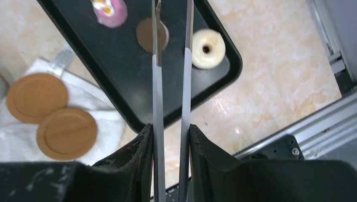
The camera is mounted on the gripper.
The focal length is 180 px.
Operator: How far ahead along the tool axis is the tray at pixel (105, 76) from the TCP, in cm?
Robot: approx. 17.7 centimeters
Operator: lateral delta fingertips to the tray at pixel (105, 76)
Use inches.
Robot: left by 5.2 inches
